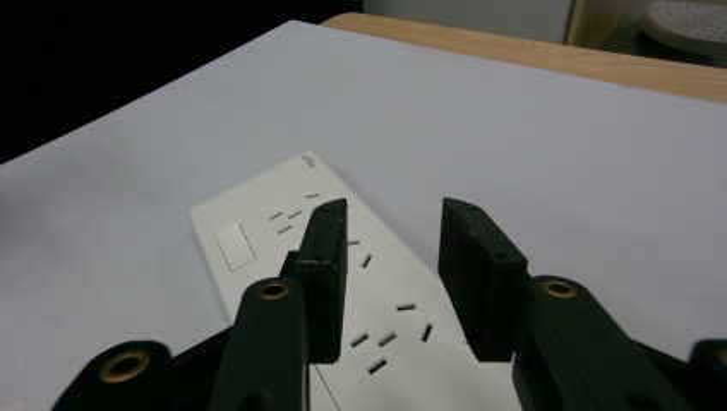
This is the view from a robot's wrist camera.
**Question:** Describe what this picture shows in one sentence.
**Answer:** A dark two-fingered gripper is held over a white panel with groups of small slots, which looks like a power strip, lying on a white surface.

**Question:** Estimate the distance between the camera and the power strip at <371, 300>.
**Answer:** 6.2 inches

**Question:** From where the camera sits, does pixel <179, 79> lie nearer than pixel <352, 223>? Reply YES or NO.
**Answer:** NO

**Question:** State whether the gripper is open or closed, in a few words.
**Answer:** It is open.

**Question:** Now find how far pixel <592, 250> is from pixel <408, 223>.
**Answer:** 3.7 inches

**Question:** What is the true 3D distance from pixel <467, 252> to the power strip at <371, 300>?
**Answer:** 3.2 inches

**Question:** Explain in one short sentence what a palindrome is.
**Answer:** A palindrome is a word or phrase that reads the same forwards and backwards.

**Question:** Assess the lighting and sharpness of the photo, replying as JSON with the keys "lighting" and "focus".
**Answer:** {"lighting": "somewhat dim, with a very dark area at the upper left", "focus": "slightly soft, but the main objects are clear"}

